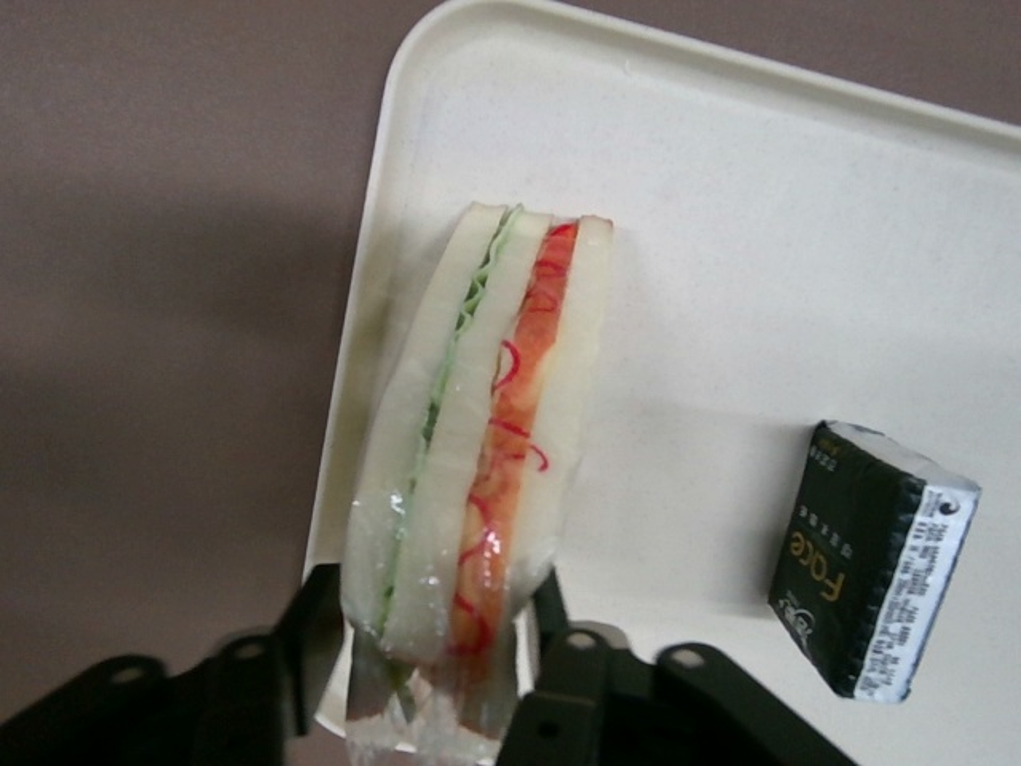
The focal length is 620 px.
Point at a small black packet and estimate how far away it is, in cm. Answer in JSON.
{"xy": [871, 557], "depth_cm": 17.5}
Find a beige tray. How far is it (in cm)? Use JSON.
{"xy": [718, 241], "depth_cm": 20.4}
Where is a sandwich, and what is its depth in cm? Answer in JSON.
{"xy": [479, 477], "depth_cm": 13.3}
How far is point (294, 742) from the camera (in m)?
0.26
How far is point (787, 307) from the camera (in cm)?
20.9
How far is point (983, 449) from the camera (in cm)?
22.1
